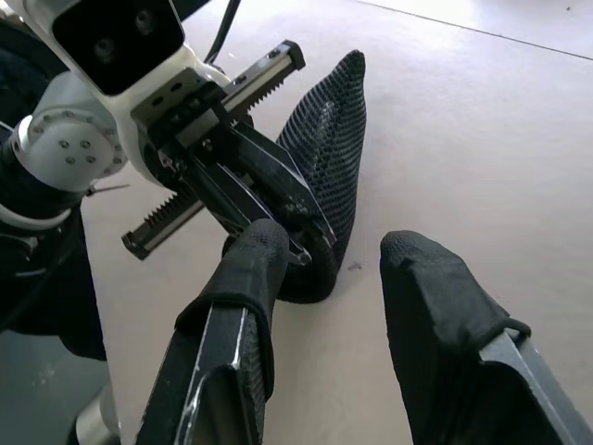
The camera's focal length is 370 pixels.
Does the point at (425, 57) lie beyond 20 centimetres of the camera?
Answer:
yep
Which is closer to the camera if you compare the point at (552, 102) and the point at (100, 88)?
Answer:
the point at (100, 88)
What's the camera's distance to the pouch at (327, 139)?
Answer:
around 20.2 centimetres
Judge whether the point at (278, 217) lies more than 7.6 centimetres away from the camera.
Answer:
yep
